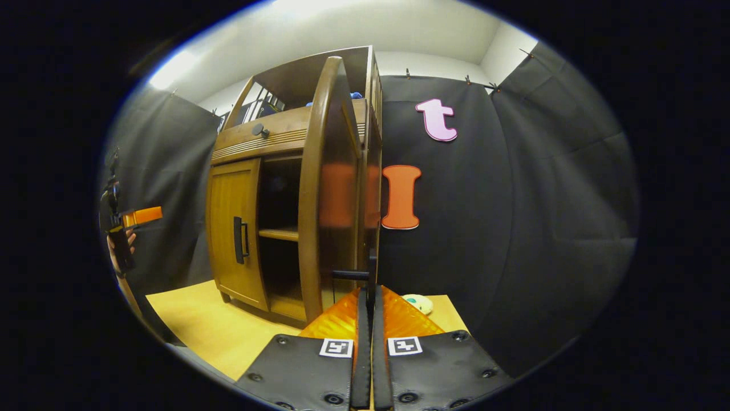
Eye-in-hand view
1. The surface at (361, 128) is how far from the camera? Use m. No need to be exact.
~0.33 m
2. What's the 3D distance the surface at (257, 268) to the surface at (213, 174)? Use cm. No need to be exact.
~35 cm
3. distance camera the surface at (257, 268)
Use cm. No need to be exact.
~39 cm
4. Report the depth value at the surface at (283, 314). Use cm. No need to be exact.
~39 cm
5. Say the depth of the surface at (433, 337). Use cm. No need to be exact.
~6 cm
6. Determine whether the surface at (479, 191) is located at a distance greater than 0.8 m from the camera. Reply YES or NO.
NO
